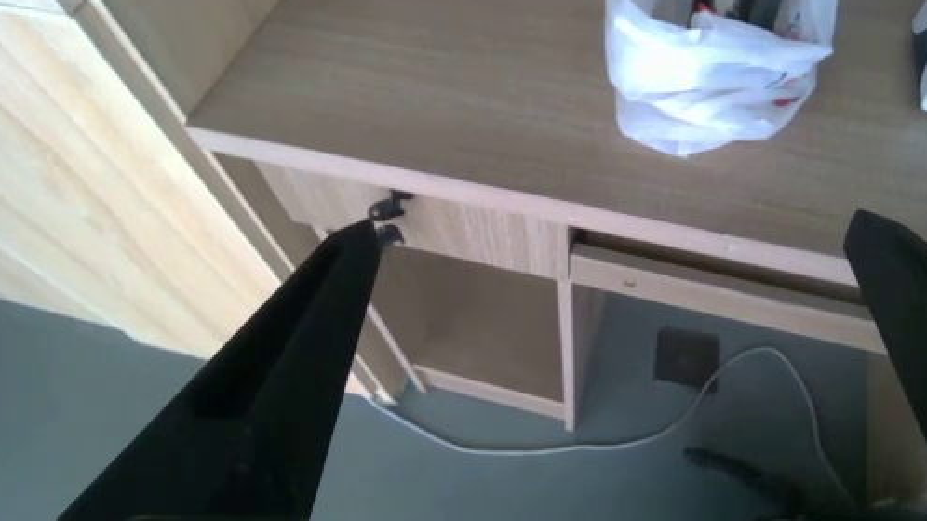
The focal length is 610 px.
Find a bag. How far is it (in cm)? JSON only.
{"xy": [712, 80], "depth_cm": 39.2}
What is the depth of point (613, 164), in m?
0.438
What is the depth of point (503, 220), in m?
0.469
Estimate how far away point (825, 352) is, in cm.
103.0
